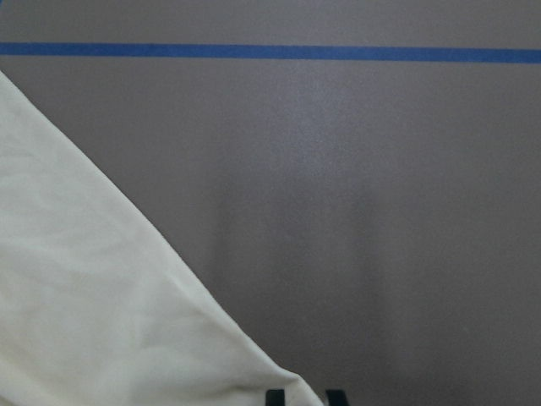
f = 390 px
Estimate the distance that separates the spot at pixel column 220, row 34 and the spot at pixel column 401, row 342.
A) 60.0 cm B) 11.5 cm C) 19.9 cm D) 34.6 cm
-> C) 19.9 cm
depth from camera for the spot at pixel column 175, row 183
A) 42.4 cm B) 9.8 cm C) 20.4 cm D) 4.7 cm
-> C) 20.4 cm
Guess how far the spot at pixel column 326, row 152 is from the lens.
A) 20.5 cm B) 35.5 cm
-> A) 20.5 cm
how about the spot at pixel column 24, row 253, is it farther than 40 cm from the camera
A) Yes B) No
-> B) No
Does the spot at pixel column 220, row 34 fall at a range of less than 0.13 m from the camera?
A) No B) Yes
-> A) No
